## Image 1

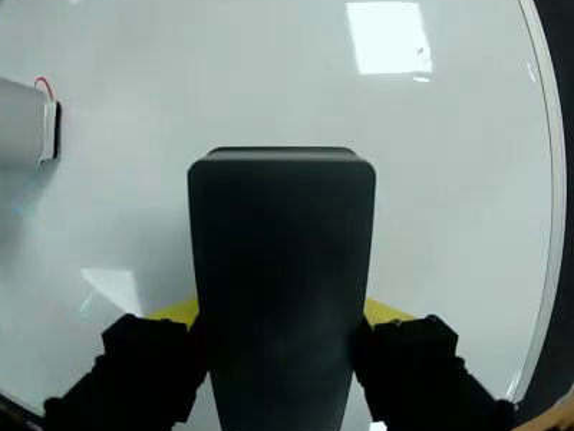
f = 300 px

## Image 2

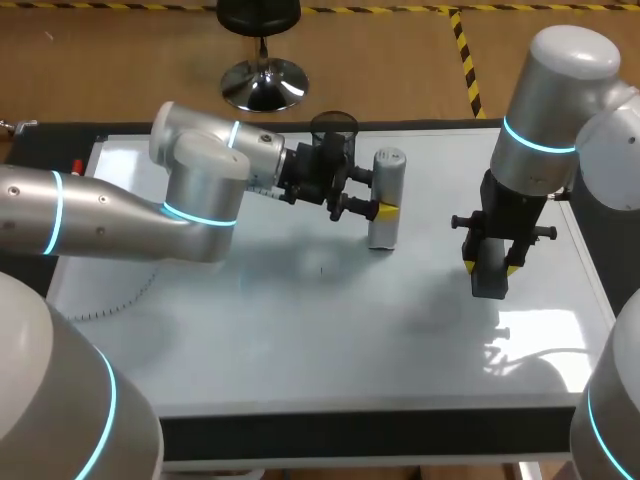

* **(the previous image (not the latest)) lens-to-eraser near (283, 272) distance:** 78 mm
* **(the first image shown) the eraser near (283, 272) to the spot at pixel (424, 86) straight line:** 123 mm
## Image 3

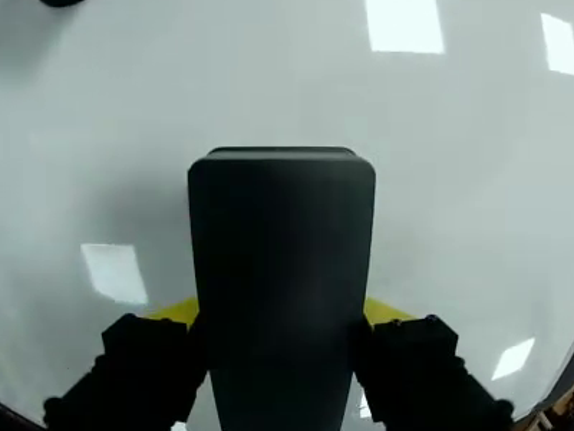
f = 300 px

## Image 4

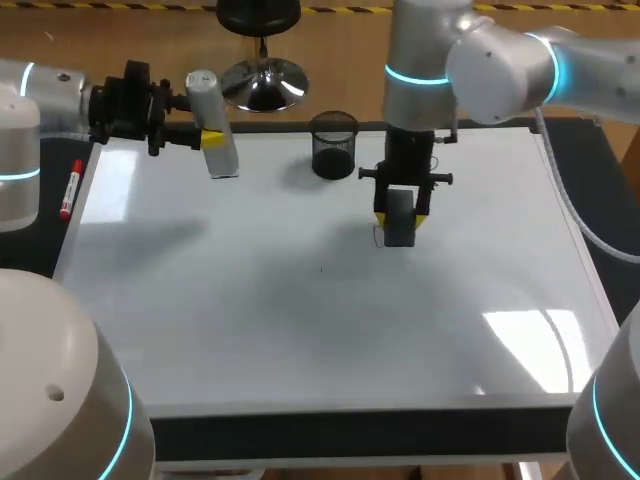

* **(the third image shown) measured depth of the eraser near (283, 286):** 77 mm
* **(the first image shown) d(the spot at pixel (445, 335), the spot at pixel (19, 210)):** 257 mm
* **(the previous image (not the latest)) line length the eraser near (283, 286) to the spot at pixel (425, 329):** 44 mm
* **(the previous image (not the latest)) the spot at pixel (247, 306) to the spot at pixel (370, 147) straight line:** 94 mm
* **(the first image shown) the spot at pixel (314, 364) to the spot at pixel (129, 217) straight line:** 126 mm
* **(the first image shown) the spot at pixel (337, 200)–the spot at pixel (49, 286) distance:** 216 mm
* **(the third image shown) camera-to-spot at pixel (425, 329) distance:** 77 mm
